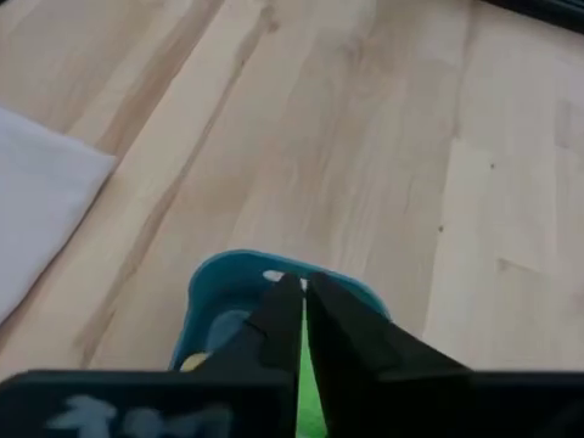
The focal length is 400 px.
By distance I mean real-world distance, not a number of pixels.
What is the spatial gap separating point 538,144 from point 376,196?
0.558 feet

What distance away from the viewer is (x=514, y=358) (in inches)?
10.42

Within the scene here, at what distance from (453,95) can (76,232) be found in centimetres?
33.3

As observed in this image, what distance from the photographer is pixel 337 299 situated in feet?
0.278

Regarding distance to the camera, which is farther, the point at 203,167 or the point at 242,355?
the point at 203,167

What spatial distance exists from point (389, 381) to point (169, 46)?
13.53 inches

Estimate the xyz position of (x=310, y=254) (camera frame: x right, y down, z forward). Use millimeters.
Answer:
(12, 24, 269)

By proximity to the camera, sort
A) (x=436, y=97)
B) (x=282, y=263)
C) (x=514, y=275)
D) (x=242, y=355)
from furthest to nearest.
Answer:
1. (x=436, y=97)
2. (x=514, y=275)
3. (x=282, y=263)
4. (x=242, y=355)

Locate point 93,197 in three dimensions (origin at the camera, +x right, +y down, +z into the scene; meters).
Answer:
(-0.129, -0.014, 0.245)

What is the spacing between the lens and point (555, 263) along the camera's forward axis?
1.000 feet

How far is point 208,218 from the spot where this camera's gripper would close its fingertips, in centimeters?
16.8

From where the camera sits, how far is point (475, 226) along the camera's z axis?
0.306 meters

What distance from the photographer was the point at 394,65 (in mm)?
372

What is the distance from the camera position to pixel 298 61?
350 mm

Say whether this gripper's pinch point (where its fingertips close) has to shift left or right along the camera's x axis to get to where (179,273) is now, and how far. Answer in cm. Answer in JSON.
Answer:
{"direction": "left", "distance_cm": 7.4}

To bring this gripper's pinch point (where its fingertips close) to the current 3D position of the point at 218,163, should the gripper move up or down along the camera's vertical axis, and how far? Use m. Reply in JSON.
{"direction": "up", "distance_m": 0.060}

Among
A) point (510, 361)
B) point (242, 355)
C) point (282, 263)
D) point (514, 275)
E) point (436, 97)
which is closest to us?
point (242, 355)

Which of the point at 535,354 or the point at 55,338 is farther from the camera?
the point at 535,354

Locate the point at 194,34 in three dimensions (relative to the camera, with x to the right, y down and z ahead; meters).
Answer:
(-0.087, -0.162, 0.341)

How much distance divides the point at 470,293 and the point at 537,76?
25.6 centimetres

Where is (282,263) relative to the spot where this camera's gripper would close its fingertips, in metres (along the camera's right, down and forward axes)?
(-0.007, 0.003, 0.089)

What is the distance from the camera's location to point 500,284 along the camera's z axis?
288 millimetres

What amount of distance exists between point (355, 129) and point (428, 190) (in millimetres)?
75

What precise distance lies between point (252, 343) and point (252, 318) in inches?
0.41

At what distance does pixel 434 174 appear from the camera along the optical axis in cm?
32.1

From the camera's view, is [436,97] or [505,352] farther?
[436,97]

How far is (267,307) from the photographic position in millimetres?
80
